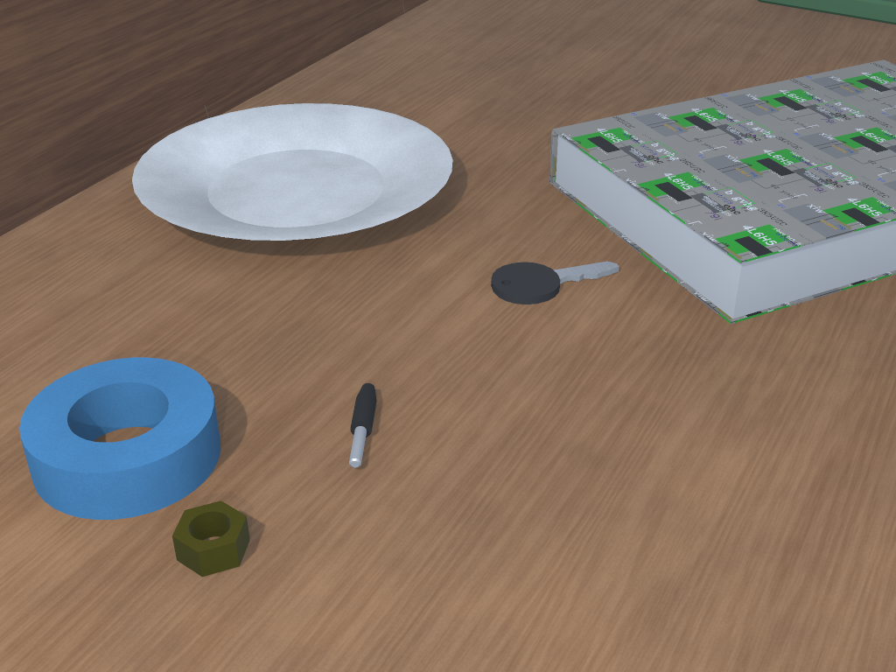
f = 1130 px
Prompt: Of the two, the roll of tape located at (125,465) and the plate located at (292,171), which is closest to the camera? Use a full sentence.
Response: Comparing the roll of tape located at (125,465) with the plate located at (292,171), the nearer to the camera is the roll of tape.

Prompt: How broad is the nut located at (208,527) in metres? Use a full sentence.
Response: The nut located at (208,527) is roughly 0.022 m across.

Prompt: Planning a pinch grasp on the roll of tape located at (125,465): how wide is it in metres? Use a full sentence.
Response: The physical width of the roll of tape located at (125,465) comes out to 0.059 m.

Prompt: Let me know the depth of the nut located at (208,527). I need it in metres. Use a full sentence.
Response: The camera depth at the nut located at (208,527) is 0.342 m.

